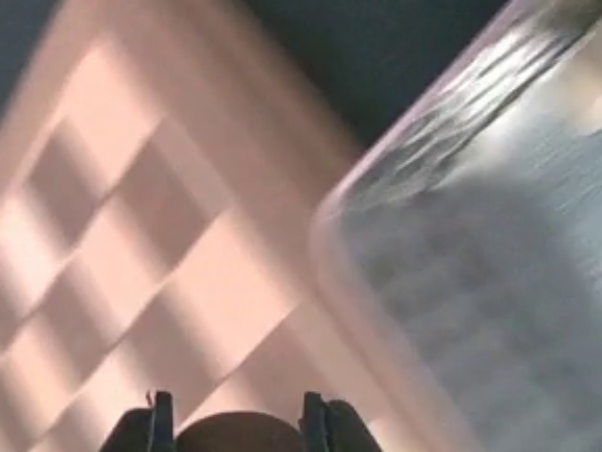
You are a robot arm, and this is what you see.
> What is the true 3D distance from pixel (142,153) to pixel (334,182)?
About 2.3 inches
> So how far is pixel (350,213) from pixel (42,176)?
About 5.0 inches
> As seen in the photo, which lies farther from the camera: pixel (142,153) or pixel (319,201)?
Pixel (142,153)
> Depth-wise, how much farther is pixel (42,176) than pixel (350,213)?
About 3.5 inches
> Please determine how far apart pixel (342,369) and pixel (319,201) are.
About 1.5 inches
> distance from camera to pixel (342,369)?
About 7.5 inches
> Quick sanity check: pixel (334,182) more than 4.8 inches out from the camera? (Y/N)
Y
